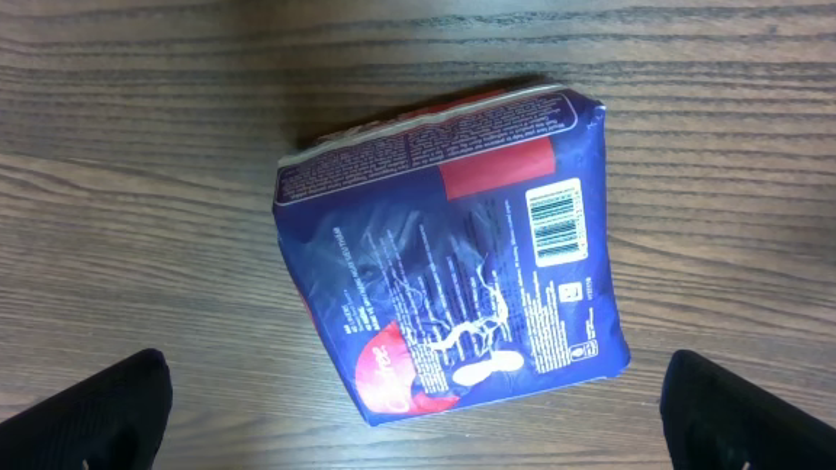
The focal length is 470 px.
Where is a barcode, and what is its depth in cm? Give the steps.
Position in the image: (555, 200)
Endpoints: (530, 226), (584, 219)
Apparent size = sqrt((584 - 530)^2 + (226 - 219)^2) = 54 px
Actual size: about 1.9 cm
Distance from the camera = focal length * actual size / apparent size = 470 * 1.9 / 54 = 16.5 cm
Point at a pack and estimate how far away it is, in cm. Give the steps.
Position in the image: (439, 206)
Endpoints: (296, 286), (605, 224)
Apparent size = sqrt((605 - 296)^2 + (286 - 224)^2) = 315 px
Actual size: about 11.5 cm
Distance from the camera = focal length * actual size / apparent size = 470 * 11.5 / 315 = 17.2 cm
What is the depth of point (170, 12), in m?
0.184
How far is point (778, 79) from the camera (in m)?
0.198
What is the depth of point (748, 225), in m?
0.232
